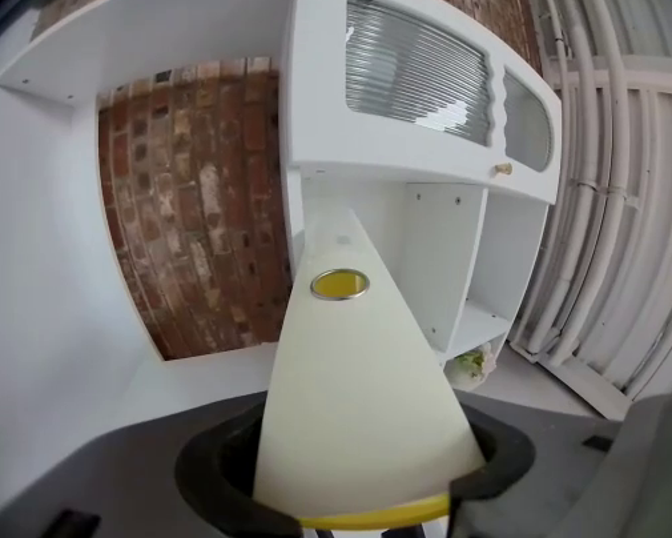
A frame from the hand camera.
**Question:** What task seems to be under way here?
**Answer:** Moving a pale board at a cabinet

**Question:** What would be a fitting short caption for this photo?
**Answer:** Gripper at a white cabinet

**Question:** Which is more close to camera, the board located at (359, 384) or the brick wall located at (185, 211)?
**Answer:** board

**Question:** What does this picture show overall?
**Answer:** A wrist or gripper camera view shows a pale, tapering board with a metal-rimmed hole held in front of a white cabinet, with brick and white pipes around it.

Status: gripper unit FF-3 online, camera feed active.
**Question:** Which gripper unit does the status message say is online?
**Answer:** FF-3

